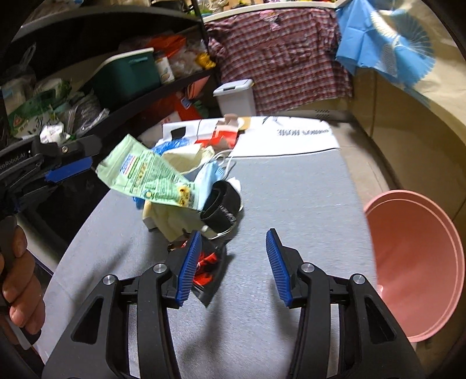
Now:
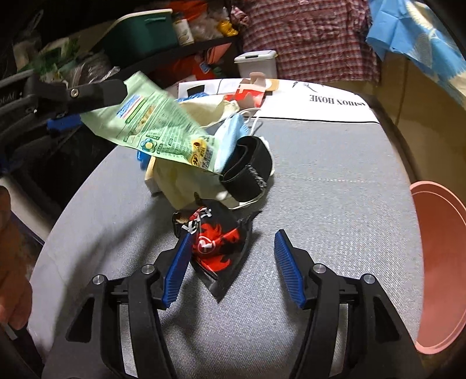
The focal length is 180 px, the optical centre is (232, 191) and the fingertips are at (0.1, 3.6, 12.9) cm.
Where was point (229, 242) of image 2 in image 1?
[210, 263]
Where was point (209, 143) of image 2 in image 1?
[191, 188]
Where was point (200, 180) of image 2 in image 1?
[187, 218]
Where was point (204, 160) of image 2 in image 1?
[189, 201]
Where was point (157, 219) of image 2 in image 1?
[154, 249]
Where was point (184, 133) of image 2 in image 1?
[171, 182]
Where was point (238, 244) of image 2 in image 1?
[216, 264]
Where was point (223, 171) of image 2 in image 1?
[203, 210]
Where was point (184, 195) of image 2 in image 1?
[175, 230]
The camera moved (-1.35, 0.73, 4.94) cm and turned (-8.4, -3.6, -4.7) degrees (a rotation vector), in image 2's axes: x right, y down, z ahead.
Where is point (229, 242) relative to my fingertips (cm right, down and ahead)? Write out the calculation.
In image 1: (210, 263)
Lens distortion: too large to triangulate
Estimated depth ≈ 11.9 cm
Right of the camera = (x − centre x) × depth / focal length = (229 − 232) × 11.9 / 180 = -0.2 cm
Down from the camera = (y − centre y) × depth / focal length = (242 − 191) × 11.9 / 180 = 3.4 cm
From the fingertips = (right, down, depth) − fingertips = (-0.2, 3.4, 11.9) − (0.1, 3.6, 12.9) = (-0.3, -0.2, -1.0) cm
Is that point where the fingertips would close? yes
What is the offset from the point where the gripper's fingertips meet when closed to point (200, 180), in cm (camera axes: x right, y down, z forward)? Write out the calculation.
In image 1: (187, 218)
Lens distortion: small
Without the rotation = (187, 218) rotated by (8.4, 3.6, 4.7) degrees = (198, 188)
Shift in y = 188 − 180 = 8 px, too small to triangulate
Estimated depth ≈ 14.9 cm
Right of the camera = (x − centre x) × depth / focal length = (200 − 232) × 14.9 / 180 = -2.6 cm
Down from the camera = (y − centre y) × depth / focal length = (180 − 191) × 14.9 / 180 = -0.9 cm
From the fingertips = (right, down, depth) − fingertips = (-2.6, -0.9, 14.9) − (0.1, 3.6, 12.9) = (-2.7, -4.5, 2.0) cm
Is that point where the fingertips would close? no
